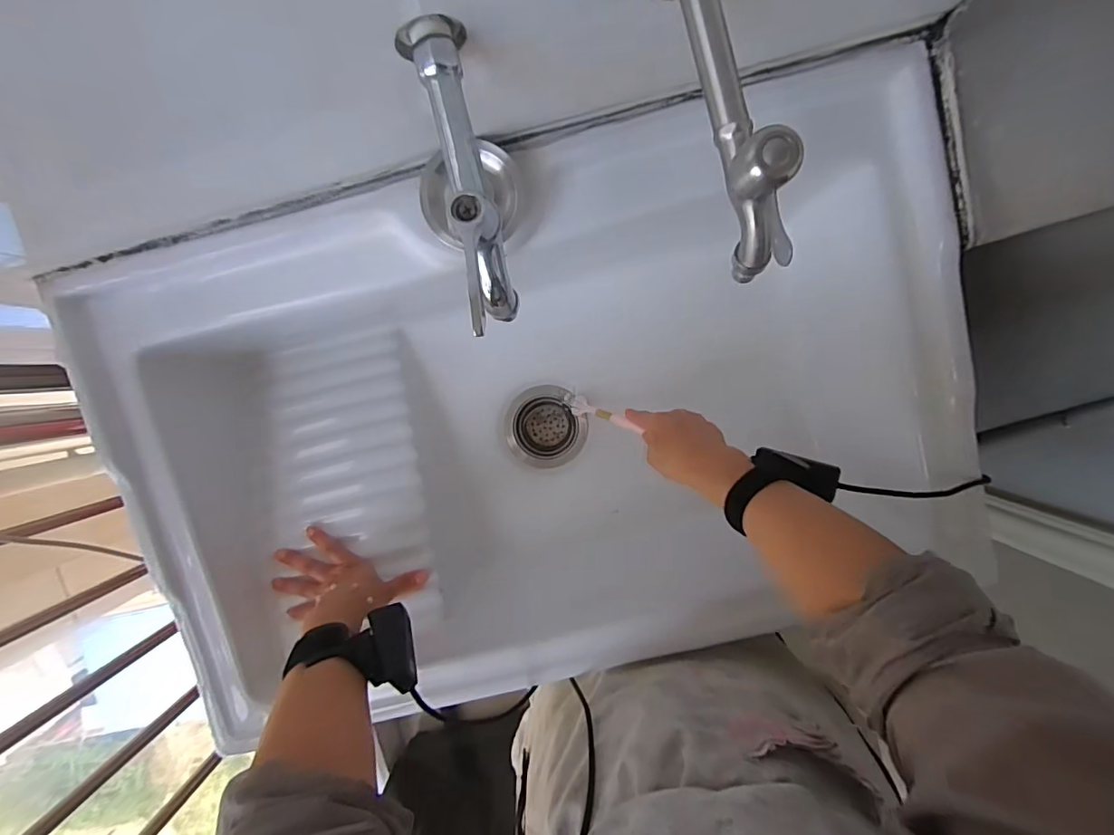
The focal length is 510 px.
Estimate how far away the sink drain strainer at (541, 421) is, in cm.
70.3
